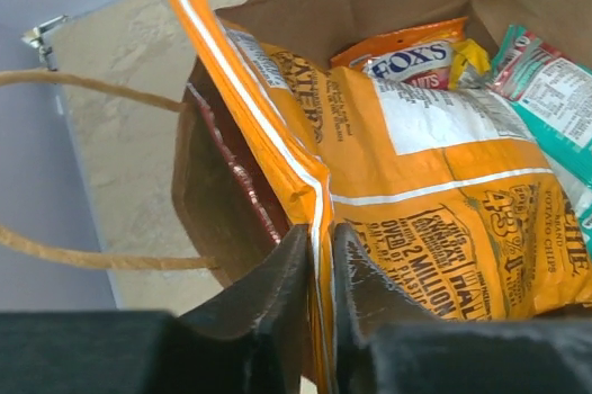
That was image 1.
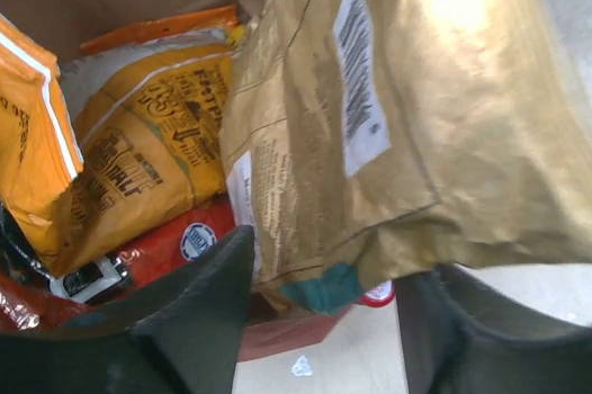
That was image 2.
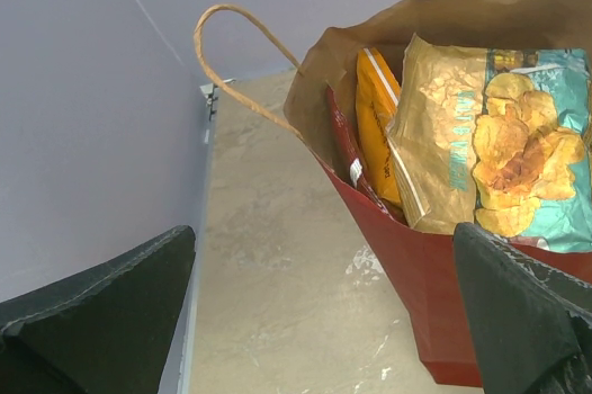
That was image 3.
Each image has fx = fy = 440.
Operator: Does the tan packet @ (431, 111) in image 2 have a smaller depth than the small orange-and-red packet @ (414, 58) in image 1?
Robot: yes
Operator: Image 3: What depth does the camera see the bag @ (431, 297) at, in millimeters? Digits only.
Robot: 288
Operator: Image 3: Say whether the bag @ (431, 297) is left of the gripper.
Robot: no
